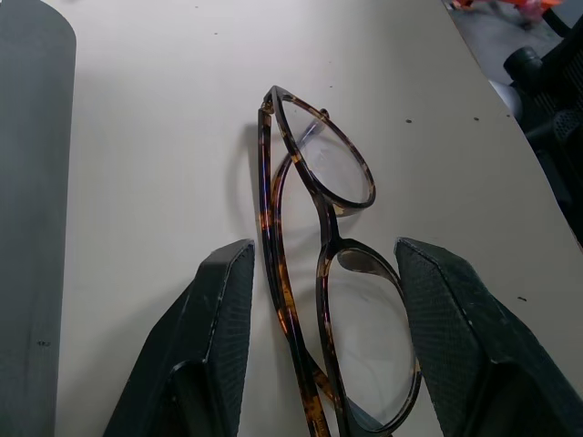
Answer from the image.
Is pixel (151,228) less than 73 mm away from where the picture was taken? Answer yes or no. No
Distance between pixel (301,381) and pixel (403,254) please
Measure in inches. 1.9 in
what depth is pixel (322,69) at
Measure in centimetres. 17.1 cm
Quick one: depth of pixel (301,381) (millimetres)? 104 mm
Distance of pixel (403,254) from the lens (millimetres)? 109 mm
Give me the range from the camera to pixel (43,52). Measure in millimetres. 118 mm
